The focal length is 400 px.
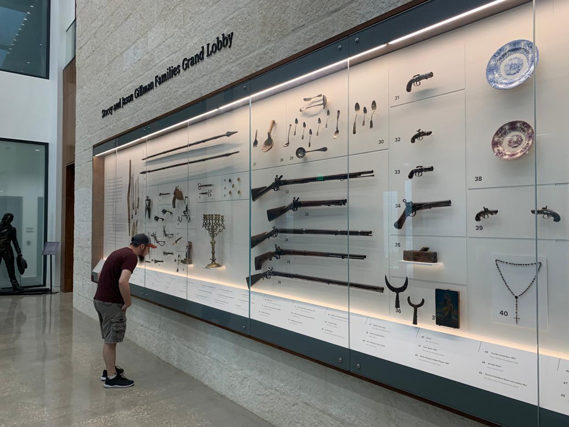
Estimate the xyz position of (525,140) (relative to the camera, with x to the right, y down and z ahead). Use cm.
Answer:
(115, -35, 192)

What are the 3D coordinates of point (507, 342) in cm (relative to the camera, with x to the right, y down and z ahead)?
(109, 63, 196)

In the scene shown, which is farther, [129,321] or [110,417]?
[129,321]

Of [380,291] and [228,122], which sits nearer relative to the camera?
[380,291]

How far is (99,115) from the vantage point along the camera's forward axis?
7.16m

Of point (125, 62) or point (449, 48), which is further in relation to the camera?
point (125, 62)

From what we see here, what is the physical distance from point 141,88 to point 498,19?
4.94 metres

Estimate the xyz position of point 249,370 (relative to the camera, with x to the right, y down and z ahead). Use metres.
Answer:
(-0.31, 1.43, 3.65)

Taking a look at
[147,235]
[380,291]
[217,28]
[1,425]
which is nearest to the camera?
[380,291]

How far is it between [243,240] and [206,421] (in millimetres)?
1598

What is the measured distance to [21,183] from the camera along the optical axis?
10766 mm

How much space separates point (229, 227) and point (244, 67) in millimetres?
1530

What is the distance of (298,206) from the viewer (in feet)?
10.3

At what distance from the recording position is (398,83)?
2438mm

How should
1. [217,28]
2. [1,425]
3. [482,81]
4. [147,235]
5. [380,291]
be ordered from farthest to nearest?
1. [147,235]
2. [217,28]
3. [1,425]
4. [380,291]
5. [482,81]

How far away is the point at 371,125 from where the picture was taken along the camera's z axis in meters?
2.59

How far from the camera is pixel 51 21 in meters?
11.3

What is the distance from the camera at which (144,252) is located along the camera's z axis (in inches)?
174

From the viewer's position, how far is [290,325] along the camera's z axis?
10.1ft

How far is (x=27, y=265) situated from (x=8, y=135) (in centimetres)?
346

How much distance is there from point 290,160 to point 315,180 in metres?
0.33

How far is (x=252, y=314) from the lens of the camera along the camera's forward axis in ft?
11.3

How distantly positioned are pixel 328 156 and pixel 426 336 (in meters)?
1.37
